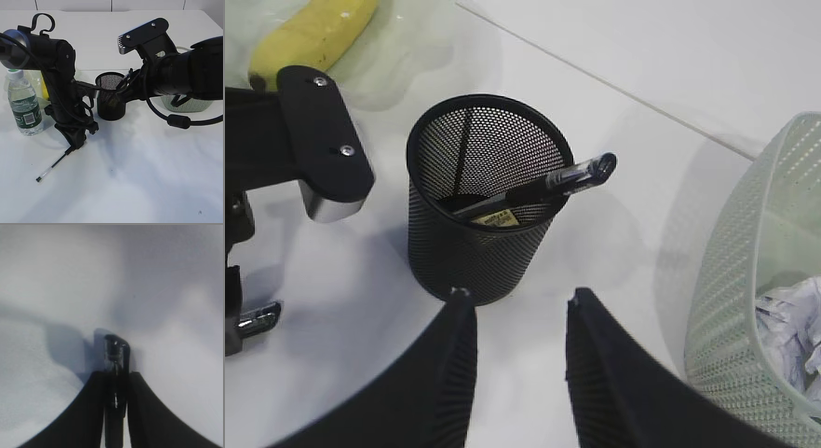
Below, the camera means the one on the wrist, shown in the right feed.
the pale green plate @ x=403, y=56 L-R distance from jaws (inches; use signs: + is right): -4
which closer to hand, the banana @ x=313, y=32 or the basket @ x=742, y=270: basket
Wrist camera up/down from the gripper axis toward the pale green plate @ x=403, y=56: up
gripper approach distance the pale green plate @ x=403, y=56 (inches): 12
